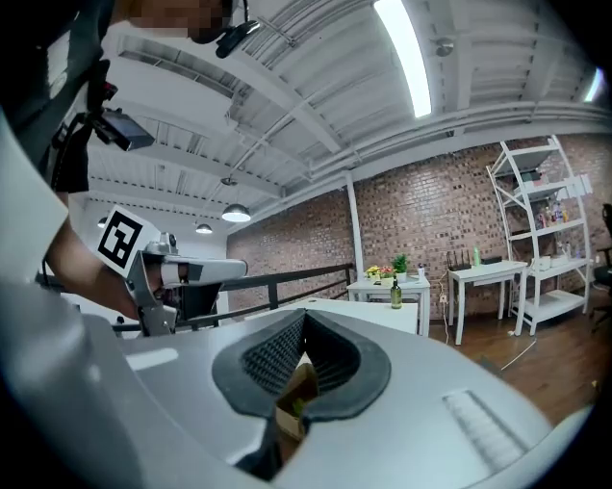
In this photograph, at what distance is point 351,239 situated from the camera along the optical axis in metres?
2.37

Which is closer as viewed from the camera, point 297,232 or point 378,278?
point 378,278

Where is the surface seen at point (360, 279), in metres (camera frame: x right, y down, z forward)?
(0.810, 0.527, 2.074)

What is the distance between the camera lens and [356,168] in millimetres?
2337

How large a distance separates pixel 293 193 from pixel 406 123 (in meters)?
2.60

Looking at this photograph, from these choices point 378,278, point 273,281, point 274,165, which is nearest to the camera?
point 273,281

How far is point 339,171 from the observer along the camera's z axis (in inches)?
97.43

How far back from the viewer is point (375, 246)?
209.7 cm

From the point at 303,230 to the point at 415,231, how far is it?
205.8 centimetres

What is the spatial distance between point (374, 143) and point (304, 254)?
2.35 metres

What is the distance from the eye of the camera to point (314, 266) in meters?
2.84

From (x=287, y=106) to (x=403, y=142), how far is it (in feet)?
5.33

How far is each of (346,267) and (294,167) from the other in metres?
2.18

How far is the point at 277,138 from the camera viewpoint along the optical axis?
194.8 centimetres

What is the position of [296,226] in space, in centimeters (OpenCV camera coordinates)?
(-20.3, -39.6, 321.1)

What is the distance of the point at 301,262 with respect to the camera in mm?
3060

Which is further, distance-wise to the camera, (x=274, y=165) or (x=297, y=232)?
(x=297, y=232)

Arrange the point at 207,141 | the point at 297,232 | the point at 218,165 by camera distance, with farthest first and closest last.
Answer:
1. the point at 297,232
2. the point at 218,165
3. the point at 207,141

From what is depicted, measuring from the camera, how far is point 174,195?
293.7 cm

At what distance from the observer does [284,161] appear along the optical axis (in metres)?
2.35

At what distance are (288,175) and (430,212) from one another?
2.77m

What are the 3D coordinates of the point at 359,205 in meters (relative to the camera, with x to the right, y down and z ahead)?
(0.888, -0.647, 2.296)

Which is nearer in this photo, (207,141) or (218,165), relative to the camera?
(207,141)
